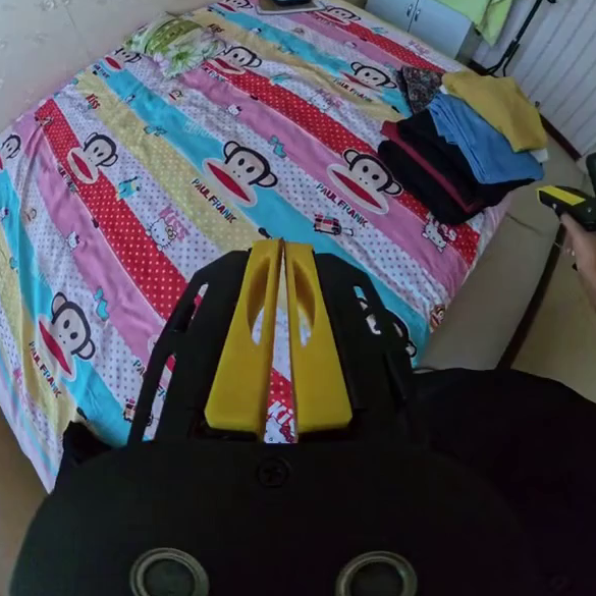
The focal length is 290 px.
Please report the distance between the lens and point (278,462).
6 cm
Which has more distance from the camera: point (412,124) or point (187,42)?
Point (187,42)
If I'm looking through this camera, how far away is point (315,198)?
79 cm
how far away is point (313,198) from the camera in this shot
79 cm
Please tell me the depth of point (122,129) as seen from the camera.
80 cm
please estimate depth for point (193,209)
75 cm
